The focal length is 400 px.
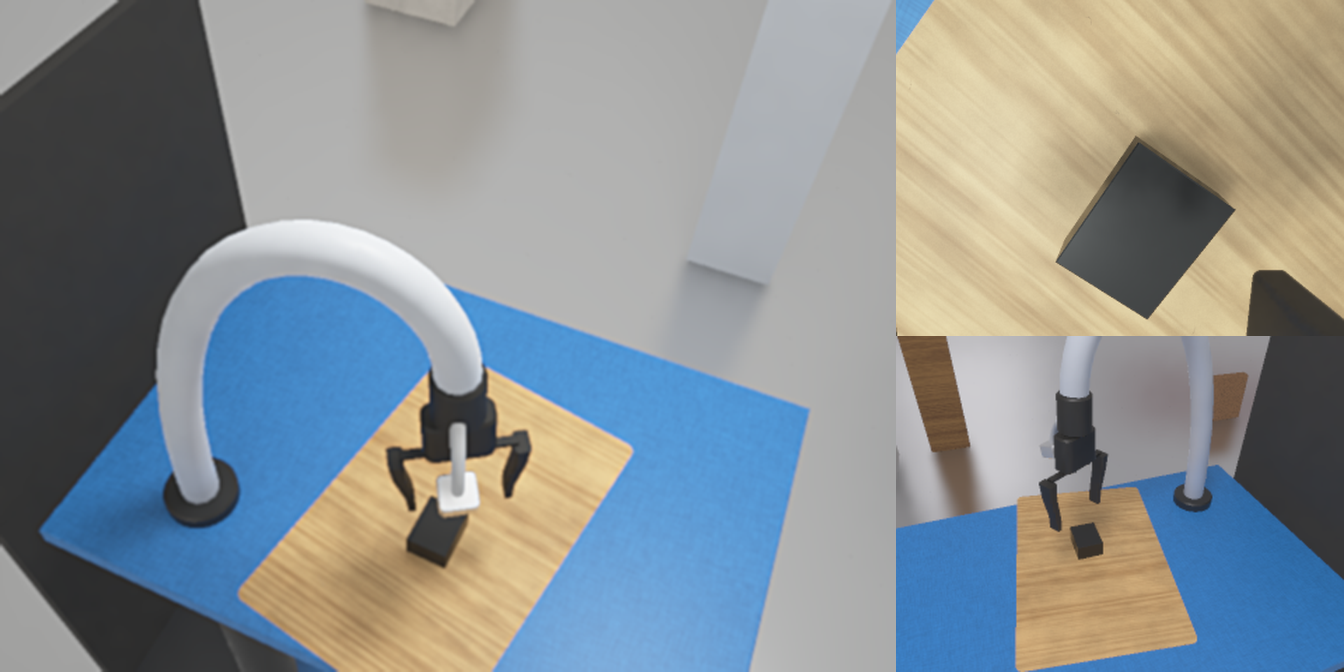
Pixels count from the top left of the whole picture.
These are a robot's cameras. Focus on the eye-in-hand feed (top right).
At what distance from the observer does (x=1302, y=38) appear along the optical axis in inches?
7.44

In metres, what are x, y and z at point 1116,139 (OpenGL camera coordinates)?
(-0.002, 0.013, -0.196)

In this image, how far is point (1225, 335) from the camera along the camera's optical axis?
0.21 meters

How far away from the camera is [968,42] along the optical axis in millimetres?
190

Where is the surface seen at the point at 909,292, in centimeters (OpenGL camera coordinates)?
(-11.6, -6.9, -21.0)

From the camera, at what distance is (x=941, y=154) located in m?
0.20

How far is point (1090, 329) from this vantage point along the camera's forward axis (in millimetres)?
213

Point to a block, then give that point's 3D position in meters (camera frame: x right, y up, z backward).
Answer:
[1144, 229], at (0.010, -0.027, -0.169)

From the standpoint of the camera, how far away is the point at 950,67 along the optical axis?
7.54 inches

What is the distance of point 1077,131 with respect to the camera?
7.71 inches

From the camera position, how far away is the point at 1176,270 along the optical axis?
0.17 m

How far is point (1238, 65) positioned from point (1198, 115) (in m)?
0.03
